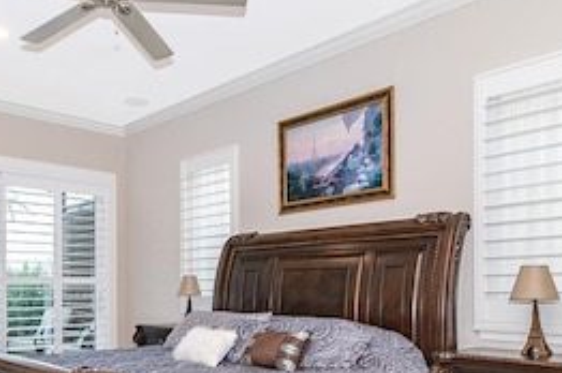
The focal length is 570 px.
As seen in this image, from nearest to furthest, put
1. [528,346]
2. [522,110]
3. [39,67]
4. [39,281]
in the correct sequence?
[528,346] → [522,110] → [39,67] → [39,281]

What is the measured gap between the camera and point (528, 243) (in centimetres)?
339

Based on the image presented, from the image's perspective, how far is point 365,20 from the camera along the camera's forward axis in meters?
4.20

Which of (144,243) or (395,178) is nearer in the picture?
(395,178)

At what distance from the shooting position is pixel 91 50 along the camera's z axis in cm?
439

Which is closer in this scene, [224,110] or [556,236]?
[556,236]

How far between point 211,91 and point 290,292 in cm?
220

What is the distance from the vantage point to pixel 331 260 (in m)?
4.05

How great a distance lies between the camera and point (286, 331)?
11.2ft

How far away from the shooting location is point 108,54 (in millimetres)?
4485

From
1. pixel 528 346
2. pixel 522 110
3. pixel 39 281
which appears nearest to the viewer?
pixel 528 346

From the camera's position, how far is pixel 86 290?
19.4ft

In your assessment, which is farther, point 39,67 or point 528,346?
point 39,67

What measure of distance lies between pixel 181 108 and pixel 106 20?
183 cm

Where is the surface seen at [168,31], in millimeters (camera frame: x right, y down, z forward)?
(-830, -1083, 4185)

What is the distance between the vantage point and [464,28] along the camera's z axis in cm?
385

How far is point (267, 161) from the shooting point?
16.1 feet

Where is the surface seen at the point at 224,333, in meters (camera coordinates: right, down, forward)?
(-0.37, 0.93, 3.46)

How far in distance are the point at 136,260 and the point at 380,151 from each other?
318cm

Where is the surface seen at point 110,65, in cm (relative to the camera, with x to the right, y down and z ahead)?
(-142, -96, 468)

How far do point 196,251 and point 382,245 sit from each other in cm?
217

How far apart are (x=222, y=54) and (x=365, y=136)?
1324 mm

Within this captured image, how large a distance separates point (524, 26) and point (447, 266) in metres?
1.43
